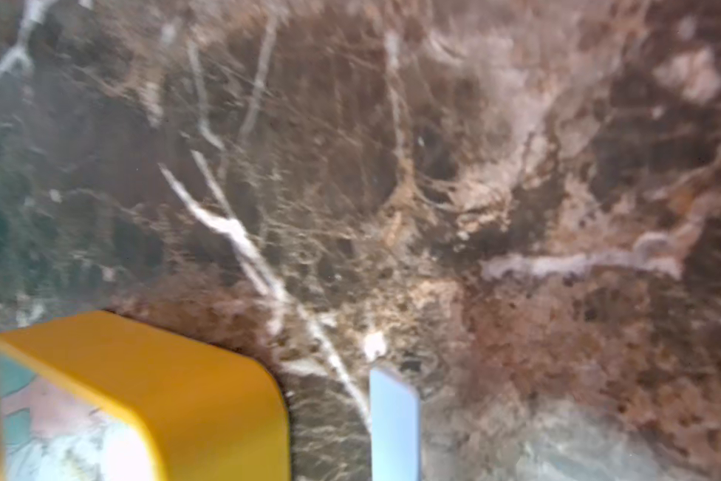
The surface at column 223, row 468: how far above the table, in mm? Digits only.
25

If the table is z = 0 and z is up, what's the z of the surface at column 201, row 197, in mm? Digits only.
0

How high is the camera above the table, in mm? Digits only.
103

